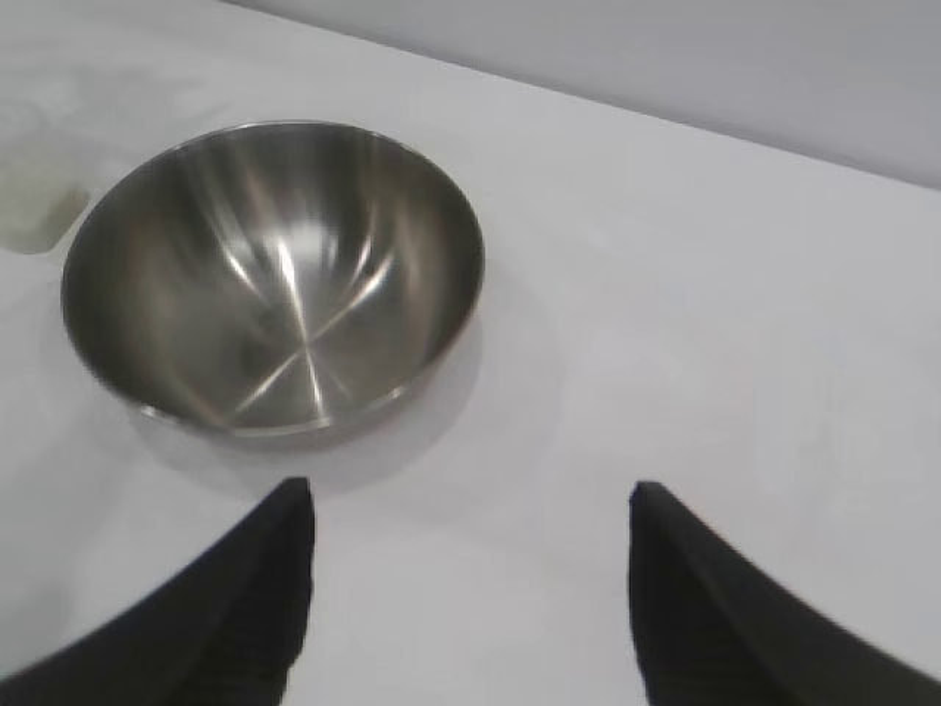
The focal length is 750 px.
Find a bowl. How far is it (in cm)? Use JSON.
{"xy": [275, 275], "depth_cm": 37.4}
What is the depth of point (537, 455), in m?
0.324
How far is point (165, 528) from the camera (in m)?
0.305
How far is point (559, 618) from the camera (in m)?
0.285
